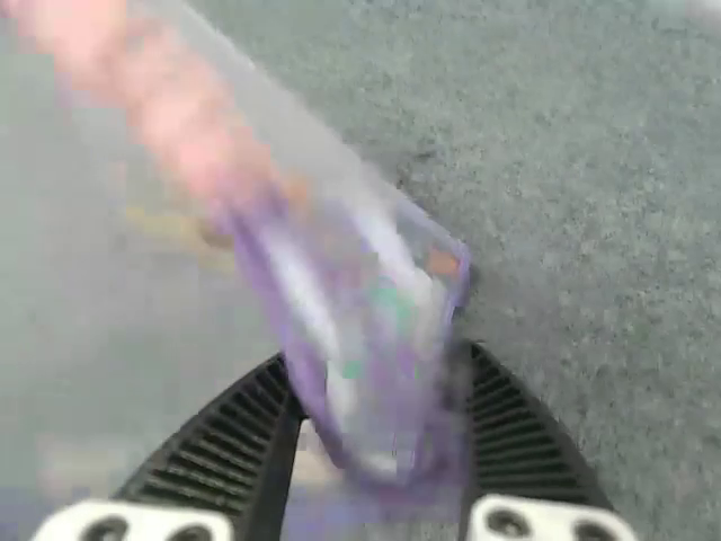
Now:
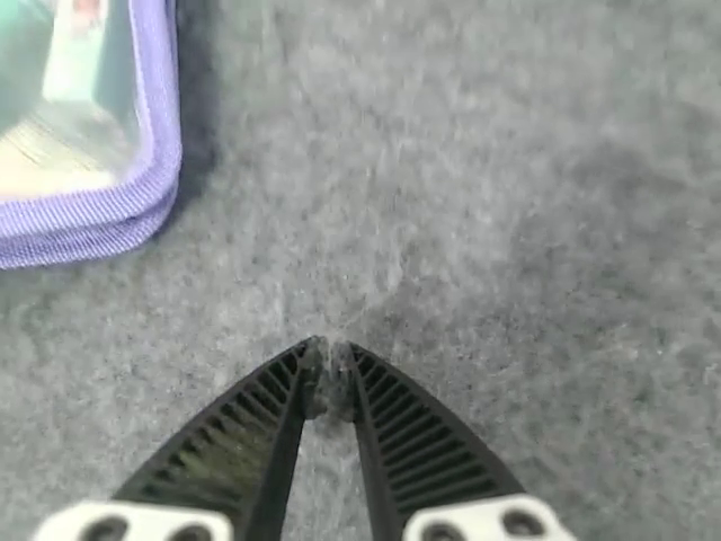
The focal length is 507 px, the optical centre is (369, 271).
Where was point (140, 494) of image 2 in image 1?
on the gripper
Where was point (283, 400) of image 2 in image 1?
on the gripper
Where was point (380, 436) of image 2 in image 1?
on the gripper
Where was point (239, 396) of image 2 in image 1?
on the gripper
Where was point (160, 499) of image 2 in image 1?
on the gripper
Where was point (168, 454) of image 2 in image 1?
on the gripper
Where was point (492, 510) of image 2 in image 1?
on the gripper
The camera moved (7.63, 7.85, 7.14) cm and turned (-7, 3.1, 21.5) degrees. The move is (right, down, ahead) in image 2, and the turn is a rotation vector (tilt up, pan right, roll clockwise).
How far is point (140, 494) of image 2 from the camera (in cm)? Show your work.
Same point in image 1: it moves with the camera, so can't triangulate
Estimated depth ~ 7.8 cm
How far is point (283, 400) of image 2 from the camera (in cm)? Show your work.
Same point in image 1: it moves with the camera, so can't triangulate
Estimated depth ~ 11.1 cm
